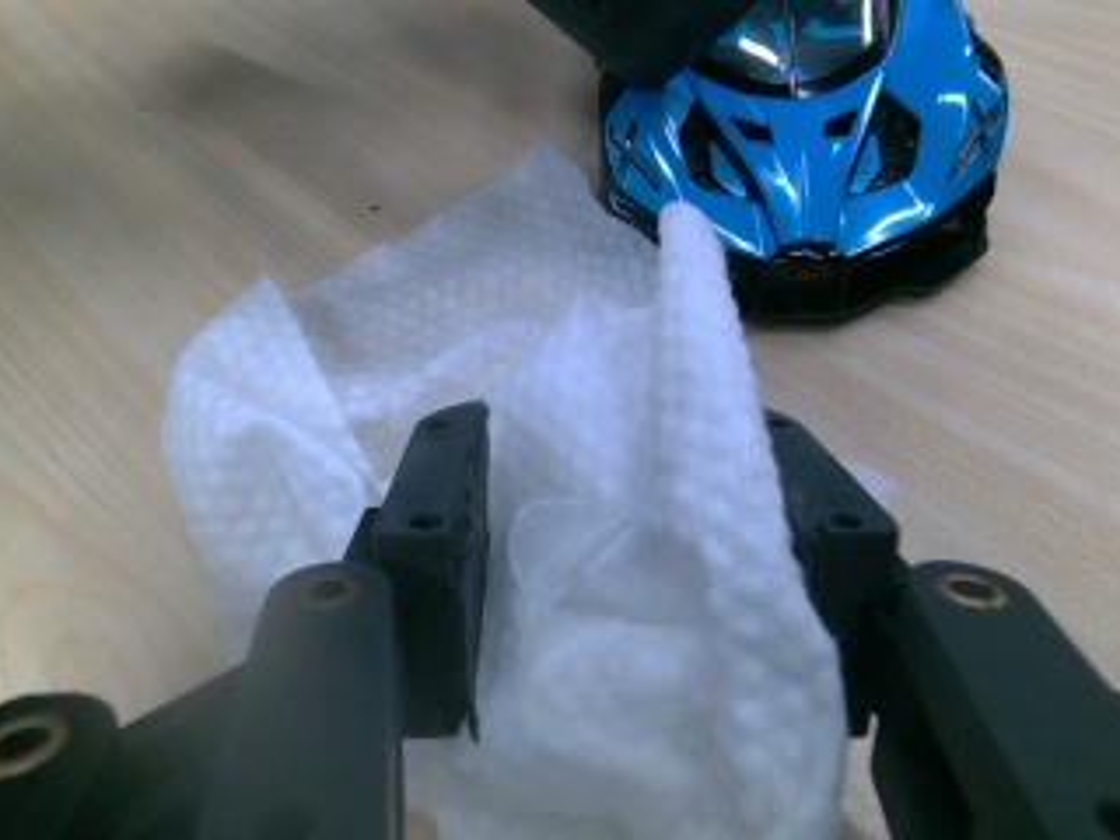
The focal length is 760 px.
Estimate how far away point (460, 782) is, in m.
0.078
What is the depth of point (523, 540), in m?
0.088
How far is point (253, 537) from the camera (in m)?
0.098
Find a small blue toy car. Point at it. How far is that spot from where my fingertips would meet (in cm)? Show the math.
Where the fingertips would meet: pixel (594, 463), depth ≈ 11.2 cm
Small blue toy car: pixel (820, 131), depth ≈ 12.4 cm
Ahead = object depth − fingertip depth = 12.4 − 11.2 = 1.2 cm
Right of the fingertips ≈ 3.8 cm
Down from the fingertips ≈ -5.3 cm
Distance = √(ahead² + right² + down²) = √(1.2² + 3.8² + (-5.3)²) = 6.6 cm
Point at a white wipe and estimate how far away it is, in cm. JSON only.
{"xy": [663, 708], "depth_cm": 7.3}
